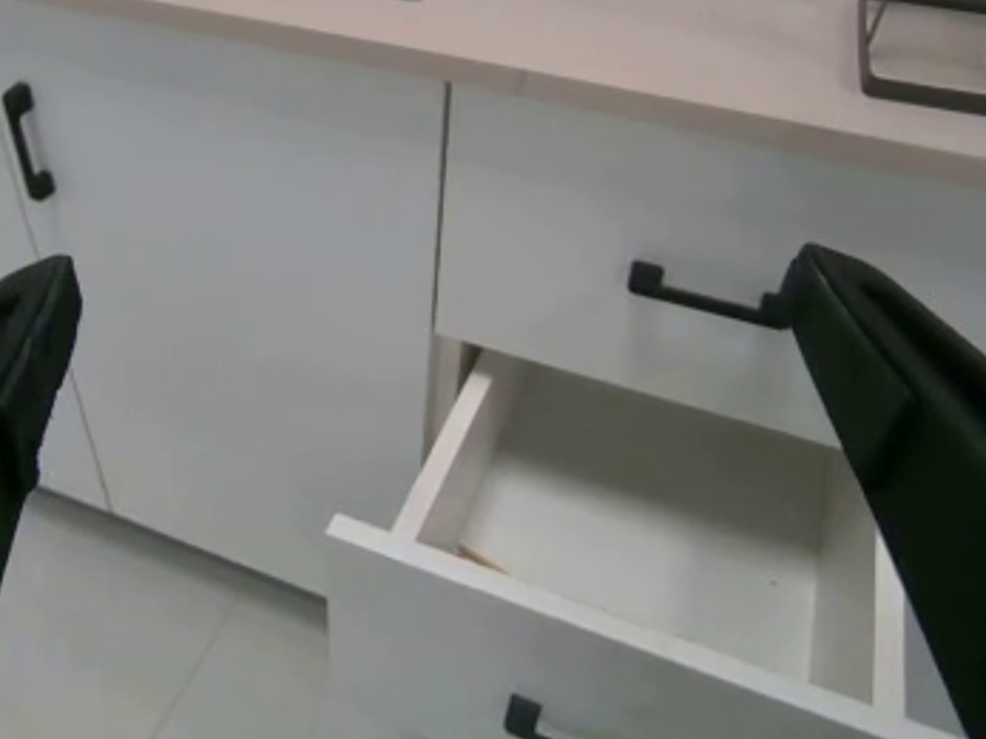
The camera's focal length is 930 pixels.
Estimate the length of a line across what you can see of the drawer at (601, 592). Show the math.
True size ~ 35.1 cm
Edges: (339, 518), (902, 678)
Size in the image = sqrt((902 - 339)**2 + (678 - 518)**2) = 585 px
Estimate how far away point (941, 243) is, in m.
0.514
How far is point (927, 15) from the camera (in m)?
0.586
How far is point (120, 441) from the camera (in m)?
0.966
